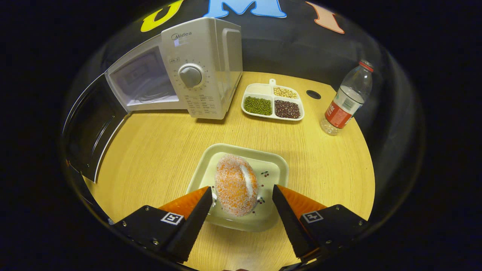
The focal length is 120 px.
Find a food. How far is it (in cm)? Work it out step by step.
Location: (257, 105)
Edge pixels: (244, 103), (271, 108)
Span in pixels = sqrt((271 - 244)^2 + (108 - 103)^2) = 27 px
True span ≈ 6.8 cm
Depth = focal length * true span / span in pixels = 120 * 6.8 / 27 = 30.2 cm
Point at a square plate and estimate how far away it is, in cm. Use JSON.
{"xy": [268, 164], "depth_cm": 21.0}
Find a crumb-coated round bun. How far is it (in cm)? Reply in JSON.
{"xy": [235, 196], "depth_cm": 14.1}
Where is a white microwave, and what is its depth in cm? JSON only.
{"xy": [178, 72], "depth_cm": 14.9}
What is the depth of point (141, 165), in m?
0.20
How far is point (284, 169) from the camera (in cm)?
19.2
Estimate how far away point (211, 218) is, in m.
0.15
